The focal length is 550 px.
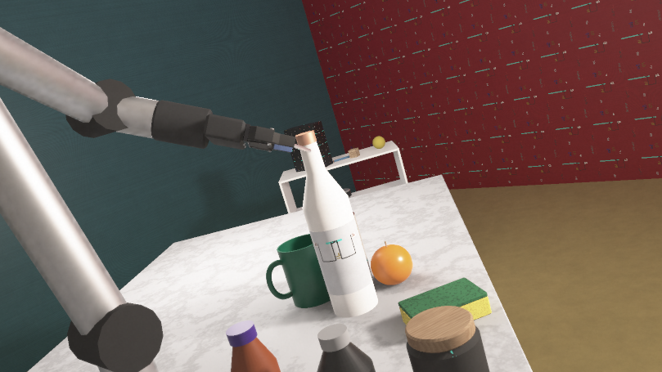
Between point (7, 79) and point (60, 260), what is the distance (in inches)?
7.57

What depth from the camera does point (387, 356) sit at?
73.4cm

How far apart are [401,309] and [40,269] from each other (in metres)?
0.484

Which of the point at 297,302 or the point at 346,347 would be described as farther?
the point at 297,302

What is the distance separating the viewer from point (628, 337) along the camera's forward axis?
1898mm

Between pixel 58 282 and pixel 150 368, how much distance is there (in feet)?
0.412

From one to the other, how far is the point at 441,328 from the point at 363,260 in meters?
0.343

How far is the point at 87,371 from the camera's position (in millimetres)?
970

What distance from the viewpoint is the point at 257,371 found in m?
0.556

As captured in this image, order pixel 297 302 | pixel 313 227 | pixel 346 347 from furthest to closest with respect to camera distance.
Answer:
pixel 297 302
pixel 313 227
pixel 346 347

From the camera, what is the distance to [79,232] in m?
0.513

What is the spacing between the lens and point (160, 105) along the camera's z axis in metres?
0.704

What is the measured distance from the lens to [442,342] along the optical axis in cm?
52.4

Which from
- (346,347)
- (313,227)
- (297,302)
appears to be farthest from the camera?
(297,302)

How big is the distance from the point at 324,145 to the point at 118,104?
5.623 feet

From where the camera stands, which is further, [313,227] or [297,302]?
[297,302]

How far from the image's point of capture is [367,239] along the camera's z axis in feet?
4.055

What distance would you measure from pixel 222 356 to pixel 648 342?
1594mm

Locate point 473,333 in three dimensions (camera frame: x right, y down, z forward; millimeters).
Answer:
(141, 145, 539)

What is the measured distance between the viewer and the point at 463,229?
1125mm

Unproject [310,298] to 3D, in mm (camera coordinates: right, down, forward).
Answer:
(-35, 198, 958)

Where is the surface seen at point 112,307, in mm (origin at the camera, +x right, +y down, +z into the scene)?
(-208, 115, 523)
